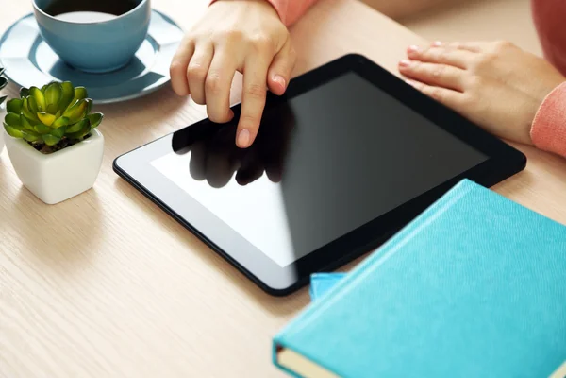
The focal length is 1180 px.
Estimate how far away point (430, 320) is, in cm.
67.2
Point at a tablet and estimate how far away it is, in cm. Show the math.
Location: (315, 171)
Endpoints: (151, 199), (522, 154)
Size in pixels = sqrt((522 - 151)**2 + (199 - 154)**2) = 374 px
Actual size ~ 26.5 cm
Depth = focal length * actual size / size in pixels = 1180 * 26.5 / 374 = 83.6 cm
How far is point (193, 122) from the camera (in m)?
0.892
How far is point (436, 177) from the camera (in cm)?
83.7
